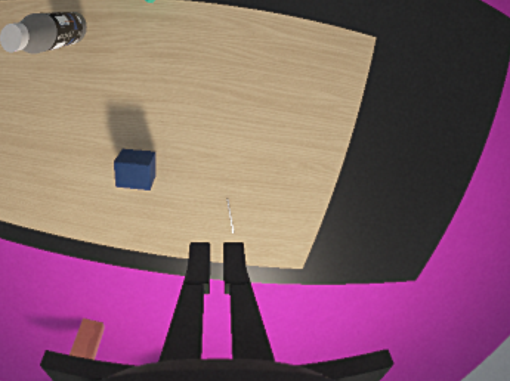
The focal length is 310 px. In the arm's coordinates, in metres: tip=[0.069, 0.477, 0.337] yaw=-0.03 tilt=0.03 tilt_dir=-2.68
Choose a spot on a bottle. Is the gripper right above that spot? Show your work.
Bottle: pixel (43, 31)
Spot straight below the gripper: (221, 81)
Error right in the picture ≈ -0.190 m
Error up in the picture ≈ 0.087 m
Picture right, in the arm's axes = (cos(yaw), sin(yaw)) = (cos(-0.03), sin(-0.03)) = (1.000, -0.030)
Picture up, in the arm's axes = (-sin(yaw), cos(yaw)) = (0.030, 1.000)
Move = error right × picture right + error up × picture up = -0.190 × (1.000, -0.030) + 0.087 × (0.030, 1.000) = (-0.187, 0.093) m
Goal = tip + move = (0.069, 0.477) + (-0.187, 0.093) = (-0.118, 0.570) m
Length of the move = √((-0.187)² + 0.093²) = 0.209 m
Lined up (within 0.02 m)? 0.209 ≥ 0.02, so no
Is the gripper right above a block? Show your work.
Block: pixel (135, 169)
Spot straight below the gripper: (221, 81)
Error right in the picture ≈ -0.119 m
Error up in the picture ≈ -0.112 m
Picture right, in the arm's axes = (cos(yaw), sin(yaw)) = (cos(-0.03), sin(-0.03)) = (1.000, -0.030)
Picture up, in the arm's axes = (-sin(yaw), cos(yaw)) = (0.030, 1.000)
Move = error right × picture right + error up × picture up = -0.119 × (1.000, -0.030) + (-0.112) × (0.030, 1.000) = (-0.122, -0.108) m
Goal = tip + move = (0.069, 0.477) + (-0.122, -0.108) = (-0.053, 0.369) m
Length of the move = √((-0.122)² + (-0.108)²) = 0.163 m
Lined up (within 0.02 m)? 0.163 ≥ 0.02, so no
